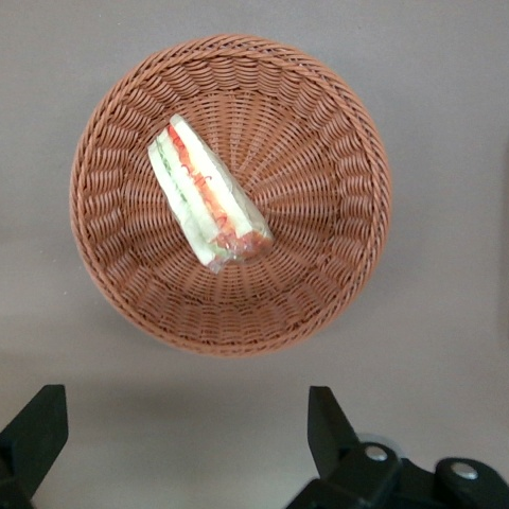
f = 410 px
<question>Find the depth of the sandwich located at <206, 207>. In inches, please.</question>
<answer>12.5 in</answer>
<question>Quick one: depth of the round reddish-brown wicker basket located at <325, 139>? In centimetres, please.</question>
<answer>39.1 cm</answer>
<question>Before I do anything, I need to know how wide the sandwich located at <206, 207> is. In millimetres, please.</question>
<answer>55 mm</answer>
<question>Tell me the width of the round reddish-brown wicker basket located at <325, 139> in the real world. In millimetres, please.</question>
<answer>286 mm</answer>
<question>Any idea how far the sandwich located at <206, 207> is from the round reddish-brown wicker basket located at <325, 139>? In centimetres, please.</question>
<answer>15.2 cm</answer>
